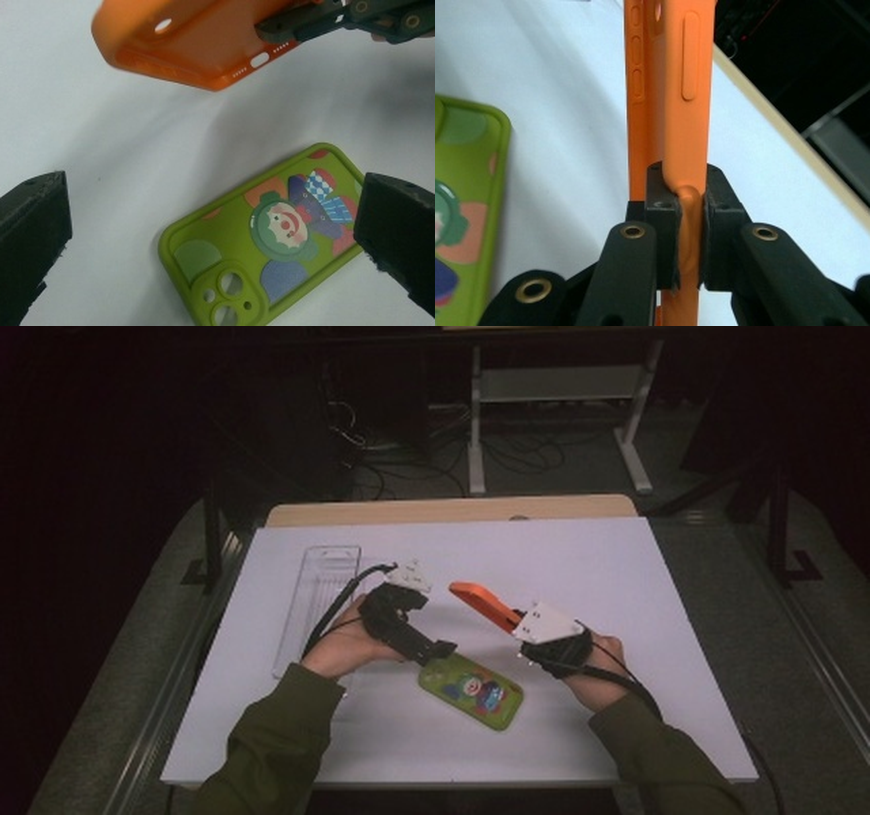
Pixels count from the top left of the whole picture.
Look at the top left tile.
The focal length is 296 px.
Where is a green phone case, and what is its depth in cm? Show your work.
Location: (265, 238)
Opposite edges: (242, 185), (304, 293)
Span in the image = sqrt((304 - 242)^2 + (293 - 185)^2) = 125 px
Real span: about 7.4 cm
Distance from the camera = focal length * real span / span in the image = 296 * 7.4 / 125 = 17.5 cm
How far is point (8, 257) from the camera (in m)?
0.06
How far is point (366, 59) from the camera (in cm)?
28.3
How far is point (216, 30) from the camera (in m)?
0.13
